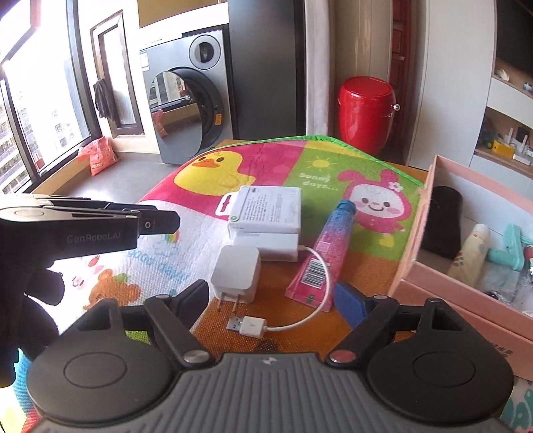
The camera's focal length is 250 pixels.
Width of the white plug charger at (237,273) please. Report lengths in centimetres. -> 3.7 cm
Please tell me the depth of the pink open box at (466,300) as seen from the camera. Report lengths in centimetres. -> 11.5 cm
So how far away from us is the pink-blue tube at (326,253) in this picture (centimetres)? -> 21.3 cm
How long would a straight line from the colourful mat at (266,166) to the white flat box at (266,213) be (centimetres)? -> 13.7 cm
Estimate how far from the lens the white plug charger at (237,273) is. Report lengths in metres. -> 0.192 m
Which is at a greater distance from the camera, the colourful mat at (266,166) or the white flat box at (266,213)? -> the colourful mat
